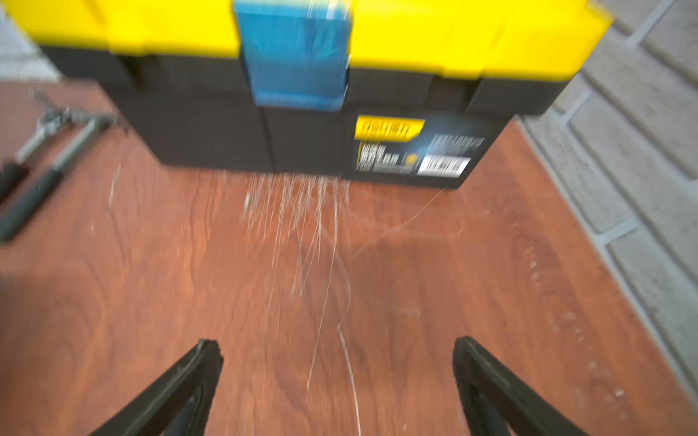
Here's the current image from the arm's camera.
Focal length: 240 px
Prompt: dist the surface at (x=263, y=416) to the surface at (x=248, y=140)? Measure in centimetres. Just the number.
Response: 19

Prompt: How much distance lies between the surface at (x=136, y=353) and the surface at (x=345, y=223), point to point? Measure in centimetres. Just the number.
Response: 18

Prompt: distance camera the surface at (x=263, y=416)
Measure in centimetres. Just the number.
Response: 16

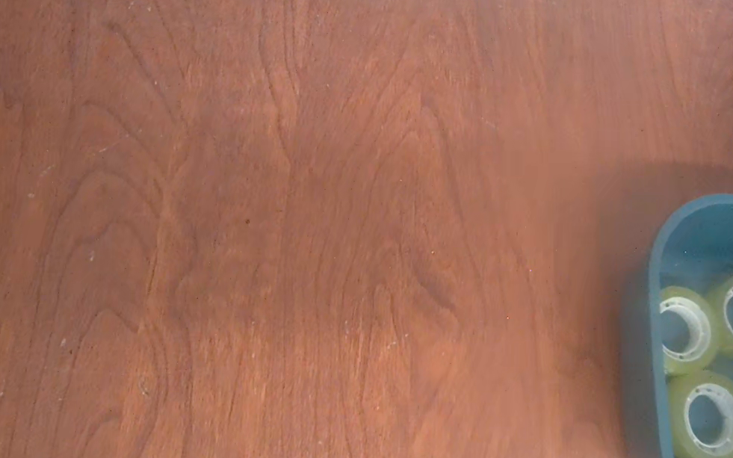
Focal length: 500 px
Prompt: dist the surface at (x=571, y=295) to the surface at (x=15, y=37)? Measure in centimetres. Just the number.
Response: 36

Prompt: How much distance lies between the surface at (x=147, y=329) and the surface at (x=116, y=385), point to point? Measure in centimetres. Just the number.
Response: 3

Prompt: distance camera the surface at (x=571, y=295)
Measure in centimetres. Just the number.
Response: 29

